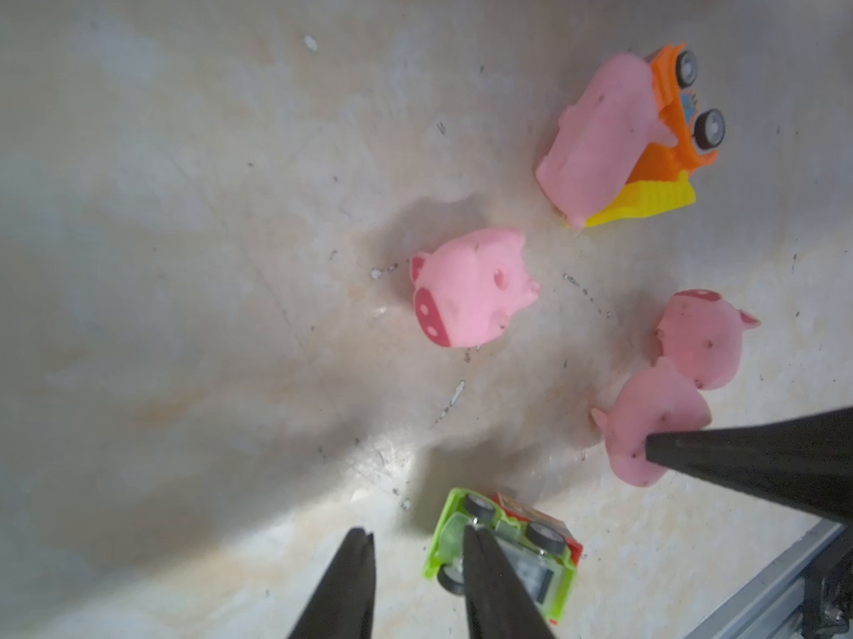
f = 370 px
[request] gripper has to go right for the pink pig seen at 474,283?
[reply] Yes.
[request] From the camera, how far is the pink pig seen at 474,283? Roughly is fine.
[reply] Looks like 4 in.
